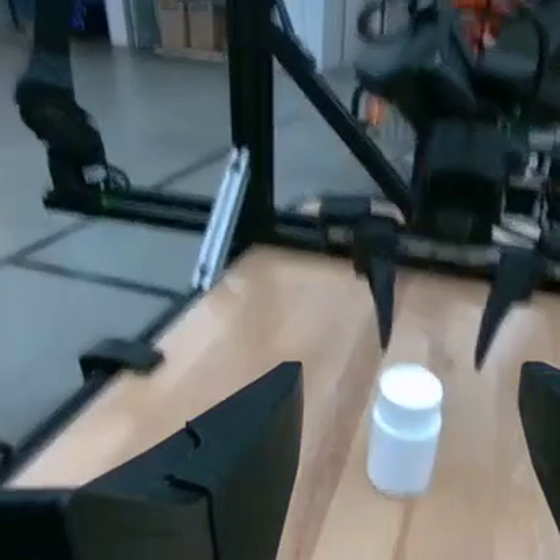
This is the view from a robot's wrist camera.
Check whether the white cap at (408, 405) sits less than 9.6 in away from the jaw tips. Return JSON.
Answer:
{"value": true}
